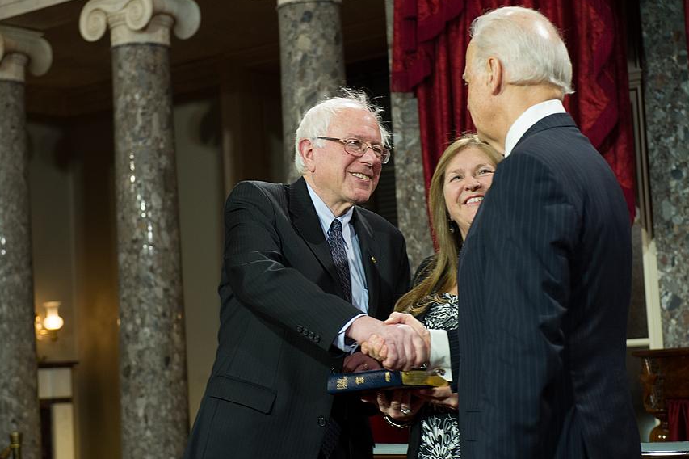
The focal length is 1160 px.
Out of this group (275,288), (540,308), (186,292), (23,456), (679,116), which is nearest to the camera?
(540,308)

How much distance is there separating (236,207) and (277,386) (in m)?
0.52

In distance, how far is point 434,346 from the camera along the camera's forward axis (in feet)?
9.50

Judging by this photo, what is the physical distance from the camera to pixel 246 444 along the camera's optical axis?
305 cm

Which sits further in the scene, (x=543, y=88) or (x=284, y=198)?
(x=284, y=198)

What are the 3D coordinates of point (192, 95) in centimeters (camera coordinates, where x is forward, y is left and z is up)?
(1341, 176, 155)

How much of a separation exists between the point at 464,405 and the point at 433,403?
893 millimetres

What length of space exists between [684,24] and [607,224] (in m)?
6.28

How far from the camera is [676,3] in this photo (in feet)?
26.5

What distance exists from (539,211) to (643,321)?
6661mm

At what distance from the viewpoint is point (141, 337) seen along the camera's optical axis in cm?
868

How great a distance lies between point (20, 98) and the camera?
32.8ft

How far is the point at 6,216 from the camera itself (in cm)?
978

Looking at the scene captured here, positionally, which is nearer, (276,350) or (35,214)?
(276,350)

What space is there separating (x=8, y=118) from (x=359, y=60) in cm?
422

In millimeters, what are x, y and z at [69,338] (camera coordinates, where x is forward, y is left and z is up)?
(14093, 3343, -1322)

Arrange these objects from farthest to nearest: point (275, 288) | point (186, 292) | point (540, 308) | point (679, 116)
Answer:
point (186, 292) → point (679, 116) → point (275, 288) → point (540, 308)

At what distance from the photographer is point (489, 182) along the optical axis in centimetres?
343

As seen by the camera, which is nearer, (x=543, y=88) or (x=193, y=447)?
(x=543, y=88)

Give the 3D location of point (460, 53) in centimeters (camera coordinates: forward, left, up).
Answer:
(722, -73, 110)

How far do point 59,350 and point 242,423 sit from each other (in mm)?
11384

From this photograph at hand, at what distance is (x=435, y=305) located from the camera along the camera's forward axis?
3332 millimetres

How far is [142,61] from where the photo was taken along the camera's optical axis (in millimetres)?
8857
